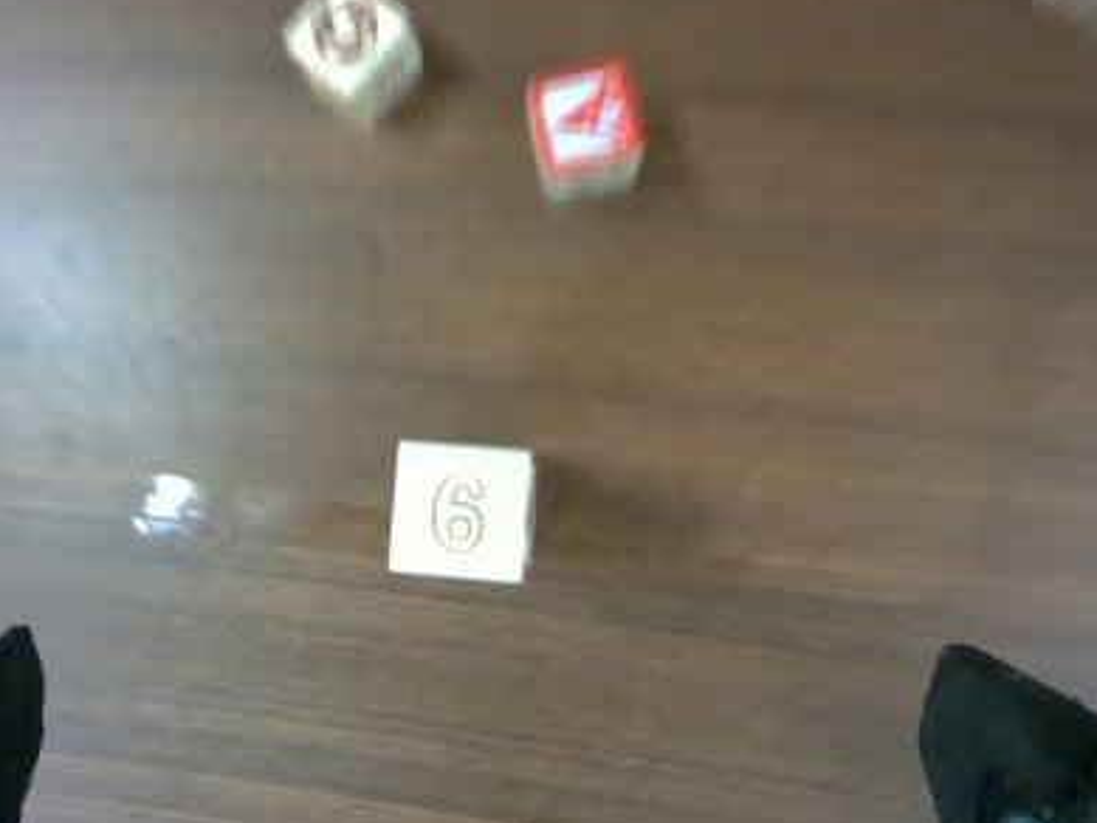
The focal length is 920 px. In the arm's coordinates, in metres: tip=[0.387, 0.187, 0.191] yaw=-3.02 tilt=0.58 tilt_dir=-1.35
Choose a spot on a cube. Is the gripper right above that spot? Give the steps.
Cube: pixel (463, 511)
Spot straight below the gripper: (515, 582)
Offset right in the picture: about -0.011 m
Offset up in the picture: about 0.015 m
Picture right, in the arm's axes = (cos(yaw), sin(yaw)) = (cos(-3.02), sin(-3.02)) = (-0.993, -0.121)
Picture up, in the arm's axes = (-sin(yaw), cos(yaw)) = (0.121, -0.993)
Move = offset right * picture right + offset up * picture up = -0.011 * (-0.993, -0.121) + 0.015 * (0.121, -0.993) = (0.013, -0.014) m
Goal = tip + move = (0.387, 0.187) + (0.013, -0.014) = (0.400, 0.173) m
Distance to move = sqrt(0.013^2 + (-0.014)^2) = 0.019 m
Lined up (within 0.02 m)? 0.019 < 0.02, so yes
